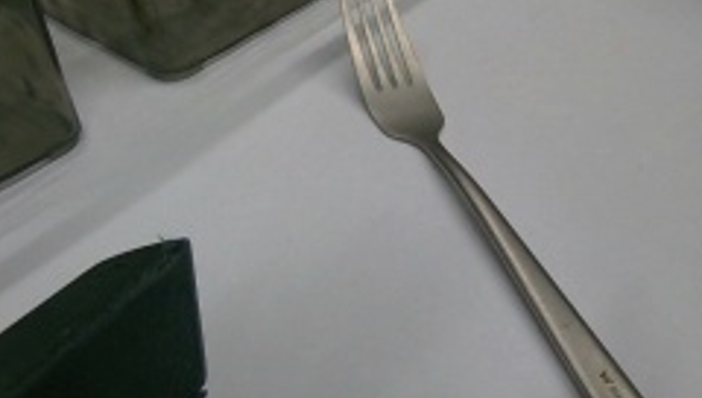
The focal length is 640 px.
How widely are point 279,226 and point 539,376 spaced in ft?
0.27

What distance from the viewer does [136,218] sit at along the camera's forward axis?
0.617 ft

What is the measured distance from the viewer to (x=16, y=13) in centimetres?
17.3

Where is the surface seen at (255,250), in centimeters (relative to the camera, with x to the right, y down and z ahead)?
(-2.5, 1.4, 18.0)

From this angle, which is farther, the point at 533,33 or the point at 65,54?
the point at 533,33

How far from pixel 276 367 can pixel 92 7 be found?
0.14m

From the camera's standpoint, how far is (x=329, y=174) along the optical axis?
20.1 cm

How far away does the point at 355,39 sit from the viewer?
0.24m

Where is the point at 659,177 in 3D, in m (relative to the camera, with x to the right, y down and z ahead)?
(0.104, -0.008, 0.201)

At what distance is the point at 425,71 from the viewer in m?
0.24

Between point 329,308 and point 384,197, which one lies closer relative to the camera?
point 329,308

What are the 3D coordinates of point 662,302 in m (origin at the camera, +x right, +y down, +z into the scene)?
(0.087, 0.029, 0.166)

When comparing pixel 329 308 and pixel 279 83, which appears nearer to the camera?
pixel 329 308

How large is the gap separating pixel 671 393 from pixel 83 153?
0.592ft

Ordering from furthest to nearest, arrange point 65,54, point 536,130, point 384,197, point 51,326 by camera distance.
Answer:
point 65,54 → point 536,130 → point 384,197 → point 51,326

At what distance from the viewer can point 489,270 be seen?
17.4 centimetres

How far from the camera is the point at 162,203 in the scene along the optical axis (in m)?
0.19

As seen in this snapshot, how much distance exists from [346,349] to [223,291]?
3.6 cm

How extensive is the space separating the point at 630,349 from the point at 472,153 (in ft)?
0.27

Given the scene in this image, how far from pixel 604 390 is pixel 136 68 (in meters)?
0.18

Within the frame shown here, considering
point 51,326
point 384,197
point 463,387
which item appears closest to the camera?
point 51,326

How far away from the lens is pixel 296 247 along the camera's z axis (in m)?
0.18

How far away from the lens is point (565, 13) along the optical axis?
272mm
